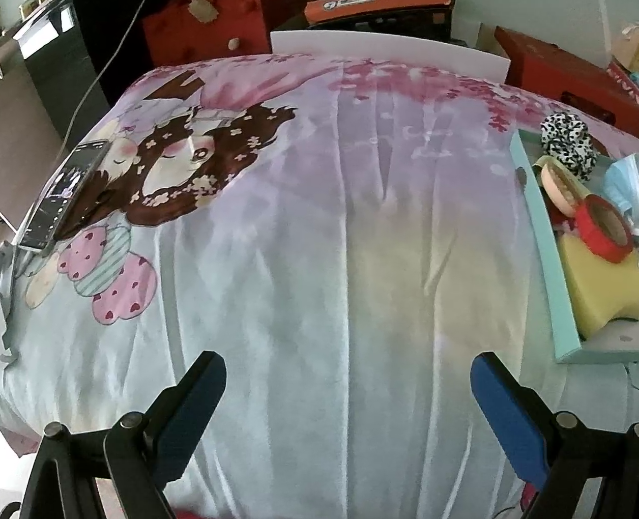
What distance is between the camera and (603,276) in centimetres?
15.0

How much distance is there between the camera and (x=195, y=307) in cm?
19.7

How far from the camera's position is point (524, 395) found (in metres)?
0.070

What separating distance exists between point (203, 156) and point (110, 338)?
186mm

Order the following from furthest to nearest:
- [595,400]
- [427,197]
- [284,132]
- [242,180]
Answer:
[284,132] → [242,180] → [427,197] → [595,400]

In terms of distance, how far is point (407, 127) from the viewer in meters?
0.293

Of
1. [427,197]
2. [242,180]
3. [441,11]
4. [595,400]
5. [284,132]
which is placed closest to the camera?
[595,400]

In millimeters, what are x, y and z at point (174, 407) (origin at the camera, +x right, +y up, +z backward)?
(-41, -40, -74)

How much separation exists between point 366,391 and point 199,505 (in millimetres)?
120

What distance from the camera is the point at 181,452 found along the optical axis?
70mm

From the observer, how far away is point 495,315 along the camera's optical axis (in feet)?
0.583

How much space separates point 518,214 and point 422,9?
0.371 m

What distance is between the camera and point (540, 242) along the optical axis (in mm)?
197

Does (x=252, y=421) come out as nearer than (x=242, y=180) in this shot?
Yes

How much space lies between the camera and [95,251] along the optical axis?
0.232 meters

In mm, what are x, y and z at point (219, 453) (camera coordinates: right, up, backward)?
(-58, -107, -144)

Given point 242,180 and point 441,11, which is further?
point 441,11

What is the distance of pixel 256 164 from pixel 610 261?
0.303m

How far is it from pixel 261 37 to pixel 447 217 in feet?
1.545

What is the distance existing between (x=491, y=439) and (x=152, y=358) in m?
0.215

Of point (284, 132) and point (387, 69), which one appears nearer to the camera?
point (284, 132)

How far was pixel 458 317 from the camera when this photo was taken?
18.0 cm

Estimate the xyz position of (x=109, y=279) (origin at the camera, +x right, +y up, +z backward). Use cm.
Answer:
(-17.4, -1.5, -21.5)
